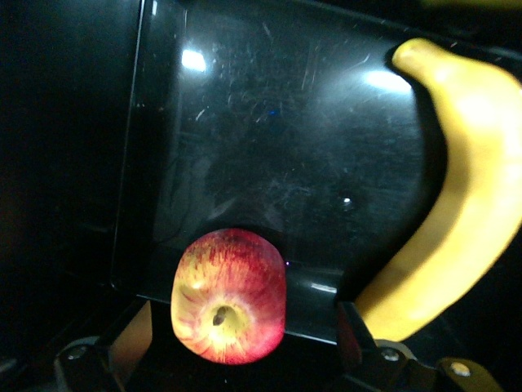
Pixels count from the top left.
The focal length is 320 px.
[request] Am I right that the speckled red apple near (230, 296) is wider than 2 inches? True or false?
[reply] true
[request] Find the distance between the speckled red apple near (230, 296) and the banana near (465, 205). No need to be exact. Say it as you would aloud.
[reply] five inches
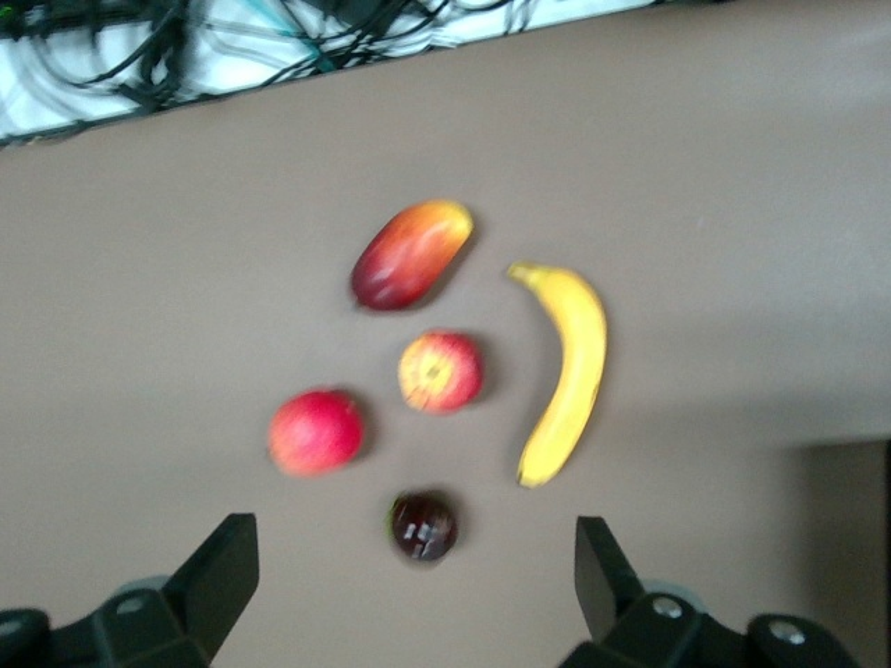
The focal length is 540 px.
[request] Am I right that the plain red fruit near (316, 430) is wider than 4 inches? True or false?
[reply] false
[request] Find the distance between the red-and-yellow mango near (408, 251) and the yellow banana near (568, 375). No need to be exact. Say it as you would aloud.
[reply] seven inches
